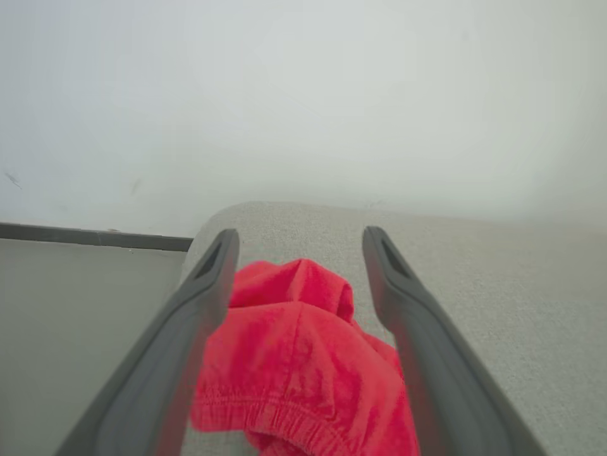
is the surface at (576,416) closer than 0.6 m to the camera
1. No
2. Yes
2. Yes
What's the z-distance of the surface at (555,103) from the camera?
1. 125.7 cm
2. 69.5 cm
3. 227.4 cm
2. 69.5 cm
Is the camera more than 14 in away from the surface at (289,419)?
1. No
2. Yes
1. No
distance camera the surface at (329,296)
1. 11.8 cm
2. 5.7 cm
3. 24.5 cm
3. 24.5 cm
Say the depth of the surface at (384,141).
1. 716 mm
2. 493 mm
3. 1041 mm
1. 716 mm
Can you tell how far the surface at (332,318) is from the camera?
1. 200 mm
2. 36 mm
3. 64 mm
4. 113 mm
1. 200 mm
